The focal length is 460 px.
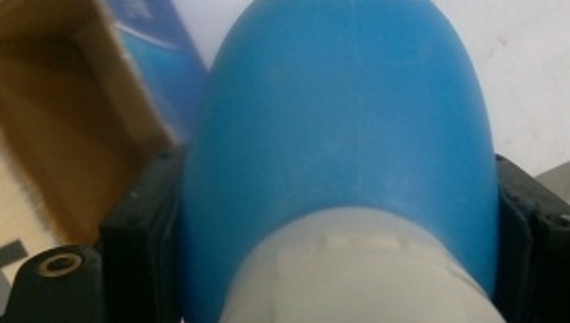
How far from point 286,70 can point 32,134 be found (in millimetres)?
268

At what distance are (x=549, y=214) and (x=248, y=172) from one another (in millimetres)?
52

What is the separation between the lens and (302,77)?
8.1 centimetres

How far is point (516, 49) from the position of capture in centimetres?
38.7

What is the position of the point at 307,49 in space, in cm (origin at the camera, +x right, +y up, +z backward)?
(0.4, 2.0, -8.3)

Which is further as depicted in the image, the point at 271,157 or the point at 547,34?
the point at 547,34

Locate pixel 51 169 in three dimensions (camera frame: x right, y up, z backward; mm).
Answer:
(-151, -5, -295)

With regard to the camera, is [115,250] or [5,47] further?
[5,47]

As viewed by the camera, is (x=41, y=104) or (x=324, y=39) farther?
(x=41, y=104)

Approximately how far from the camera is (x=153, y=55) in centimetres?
28.0

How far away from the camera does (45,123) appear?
1.019 feet

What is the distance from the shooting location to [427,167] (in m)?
0.08

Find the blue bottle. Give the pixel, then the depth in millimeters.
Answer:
(343, 134), 76 millimeters

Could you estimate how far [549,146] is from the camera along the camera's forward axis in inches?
15.94

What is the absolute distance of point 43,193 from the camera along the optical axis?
278mm

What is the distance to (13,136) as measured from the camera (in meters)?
0.28

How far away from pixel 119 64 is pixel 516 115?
0.35 m

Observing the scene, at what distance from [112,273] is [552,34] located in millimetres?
418
